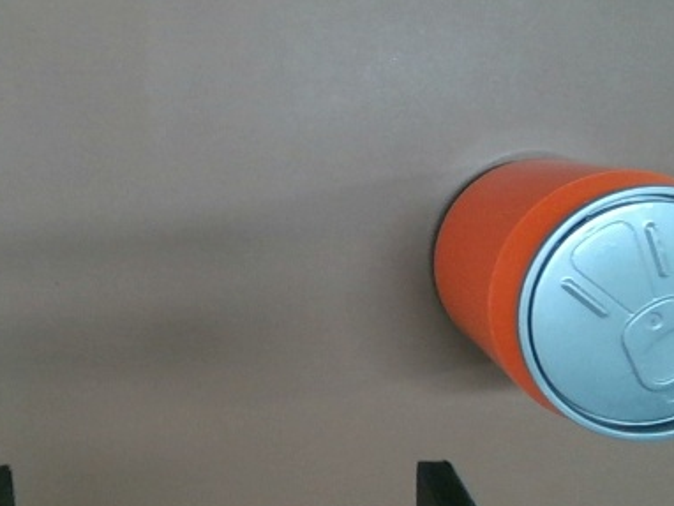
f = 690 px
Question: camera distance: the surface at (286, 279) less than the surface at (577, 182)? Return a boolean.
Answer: False

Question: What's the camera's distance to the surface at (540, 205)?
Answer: Depth: 475 millimeters.

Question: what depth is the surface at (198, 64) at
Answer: 601 millimeters or so.

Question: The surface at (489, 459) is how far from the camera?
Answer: The surface at (489, 459) sits about 692 millimeters away.

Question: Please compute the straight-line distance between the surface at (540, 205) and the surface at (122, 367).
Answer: Somewhere around 409 millimeters.

